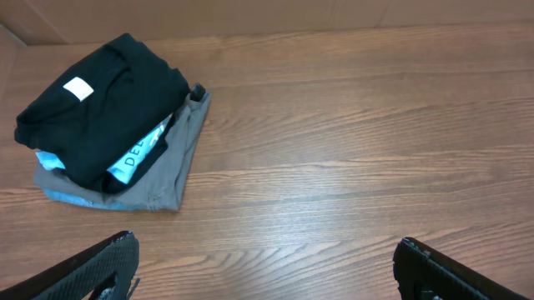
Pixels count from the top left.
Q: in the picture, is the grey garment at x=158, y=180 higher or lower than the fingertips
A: Higher
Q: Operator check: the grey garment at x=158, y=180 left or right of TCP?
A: Left
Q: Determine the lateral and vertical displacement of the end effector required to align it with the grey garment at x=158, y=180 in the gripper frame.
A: Left: 18.8 cm, down: 17.9 cm
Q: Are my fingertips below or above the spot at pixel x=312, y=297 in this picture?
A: Above
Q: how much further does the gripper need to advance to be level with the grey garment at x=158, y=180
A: 32.5 cm
